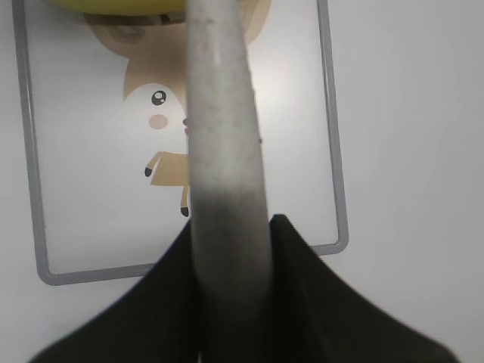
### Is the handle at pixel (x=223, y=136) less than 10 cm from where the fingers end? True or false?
true

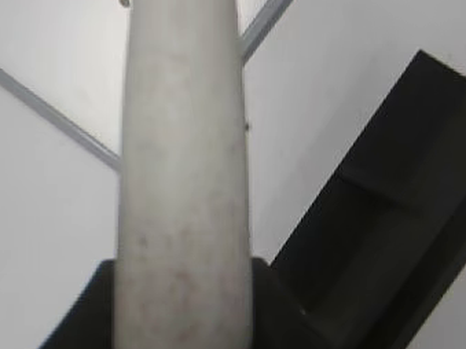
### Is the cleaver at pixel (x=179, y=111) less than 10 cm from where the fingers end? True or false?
true

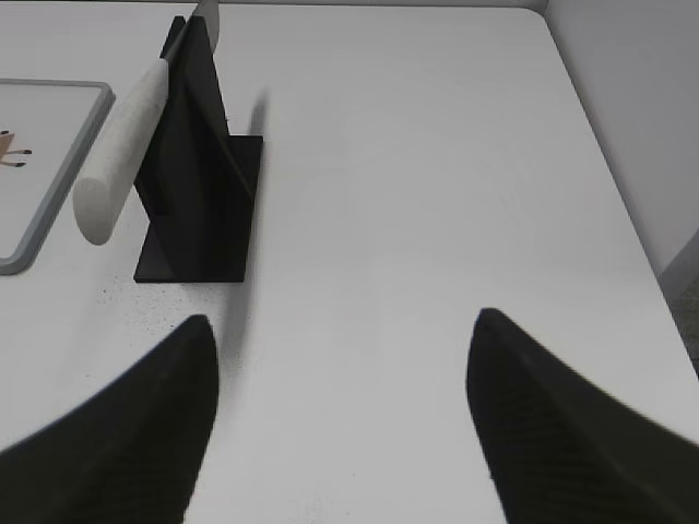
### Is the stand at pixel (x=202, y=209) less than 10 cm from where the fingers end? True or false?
false

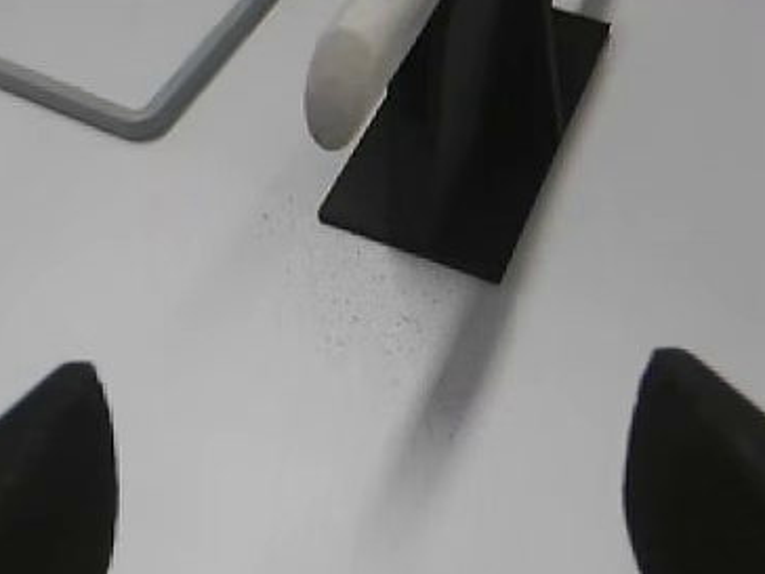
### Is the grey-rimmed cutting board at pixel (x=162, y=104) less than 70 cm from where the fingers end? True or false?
true

